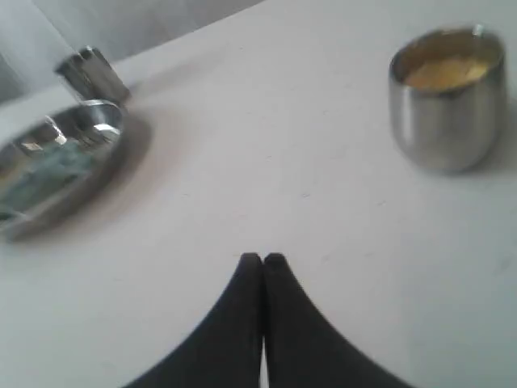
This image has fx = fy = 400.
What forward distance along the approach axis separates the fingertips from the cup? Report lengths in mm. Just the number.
139
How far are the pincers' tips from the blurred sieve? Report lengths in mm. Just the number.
441
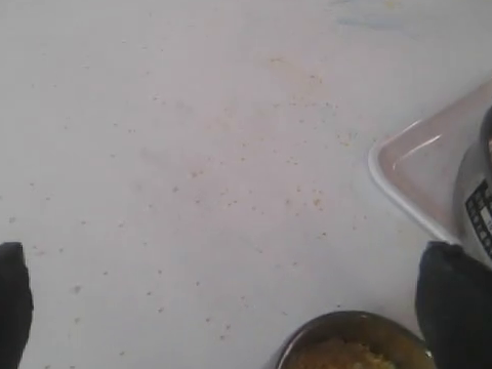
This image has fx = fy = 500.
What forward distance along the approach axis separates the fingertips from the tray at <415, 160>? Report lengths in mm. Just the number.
217
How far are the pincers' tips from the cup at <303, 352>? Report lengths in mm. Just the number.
88
